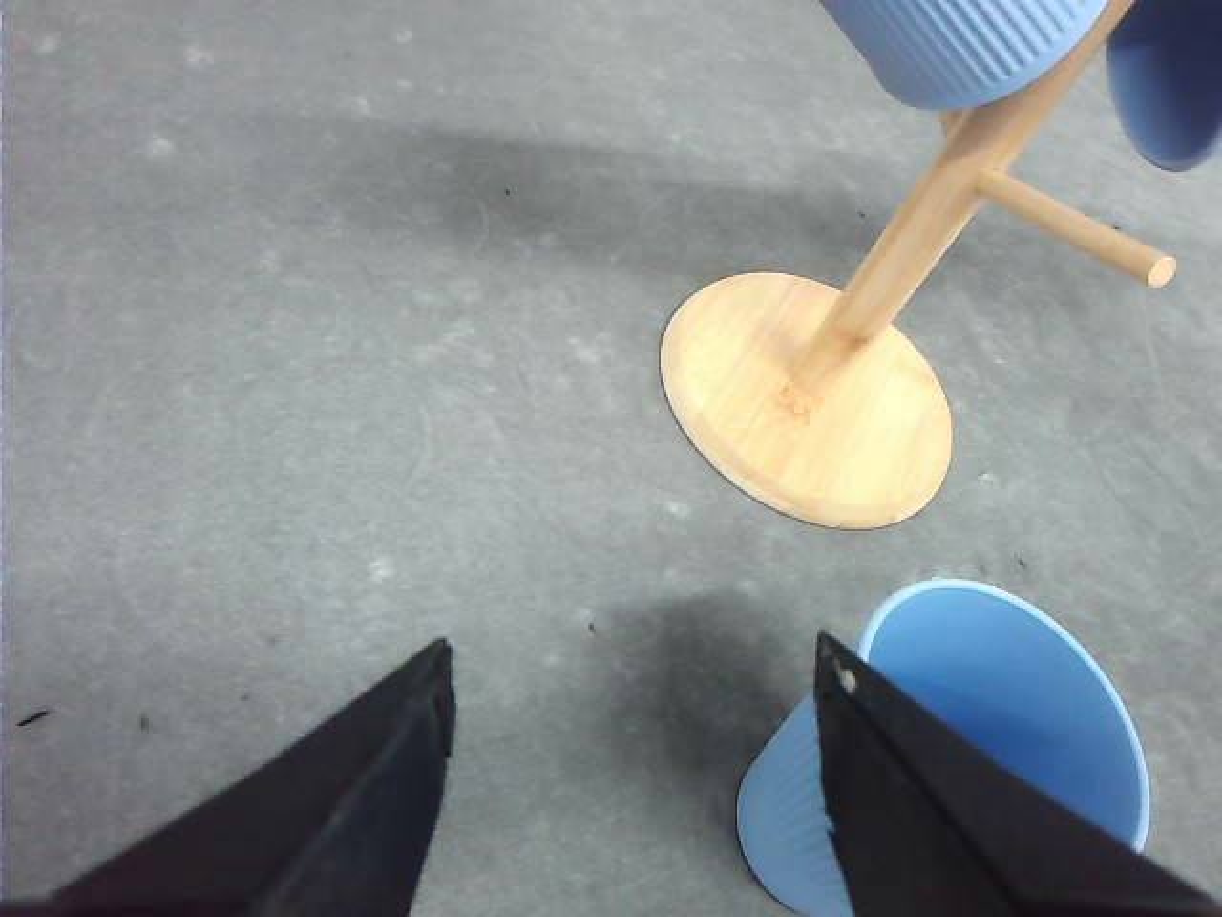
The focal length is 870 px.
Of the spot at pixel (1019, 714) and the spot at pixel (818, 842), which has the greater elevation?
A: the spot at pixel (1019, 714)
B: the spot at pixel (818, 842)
A
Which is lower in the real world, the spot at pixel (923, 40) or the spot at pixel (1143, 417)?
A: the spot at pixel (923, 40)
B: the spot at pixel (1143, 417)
B
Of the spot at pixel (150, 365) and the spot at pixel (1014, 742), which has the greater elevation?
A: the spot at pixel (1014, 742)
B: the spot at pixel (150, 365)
A
